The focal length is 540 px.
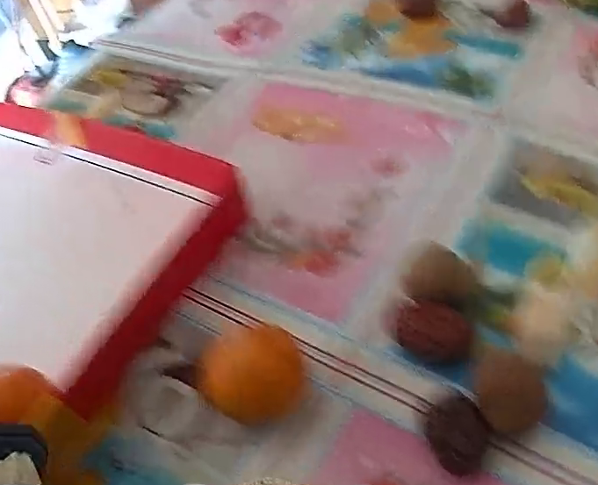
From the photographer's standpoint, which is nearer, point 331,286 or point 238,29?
point 331,286

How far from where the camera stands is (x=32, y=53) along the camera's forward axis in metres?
2.098

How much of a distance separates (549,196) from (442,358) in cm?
9.3

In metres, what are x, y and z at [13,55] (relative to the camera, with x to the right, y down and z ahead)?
(-1.604, -1.172, 2.721)

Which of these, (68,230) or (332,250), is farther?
(68,230)

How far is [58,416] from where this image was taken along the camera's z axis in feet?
0.523

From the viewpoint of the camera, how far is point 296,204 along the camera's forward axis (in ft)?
0.764

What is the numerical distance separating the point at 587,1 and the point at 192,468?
1.215 feet

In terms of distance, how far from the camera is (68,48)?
1.533 meters

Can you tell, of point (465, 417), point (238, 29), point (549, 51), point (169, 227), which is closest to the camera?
point (465, 417)

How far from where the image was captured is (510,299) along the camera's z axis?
18.1 centimetres

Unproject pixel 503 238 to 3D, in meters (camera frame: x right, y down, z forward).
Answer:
(0.078, -0.004, 0.199)

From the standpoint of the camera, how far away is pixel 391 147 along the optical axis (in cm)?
24.5

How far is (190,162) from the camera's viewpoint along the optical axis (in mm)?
228

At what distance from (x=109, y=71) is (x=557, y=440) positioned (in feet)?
1.135

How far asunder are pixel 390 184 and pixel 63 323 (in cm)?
14.9

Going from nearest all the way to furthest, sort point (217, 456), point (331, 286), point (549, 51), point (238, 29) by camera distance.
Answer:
point (217, 456) → point (331, 286) → point (549, 51) → point (238, 29)

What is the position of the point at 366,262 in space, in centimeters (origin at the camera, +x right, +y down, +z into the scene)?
(2.5, 0.7, 20.4)

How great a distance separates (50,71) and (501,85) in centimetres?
228.7

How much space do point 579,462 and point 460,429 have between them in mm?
42

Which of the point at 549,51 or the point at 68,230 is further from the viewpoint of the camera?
the point at 549,51

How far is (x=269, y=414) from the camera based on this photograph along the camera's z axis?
154 millimetres

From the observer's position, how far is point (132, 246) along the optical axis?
230 mm
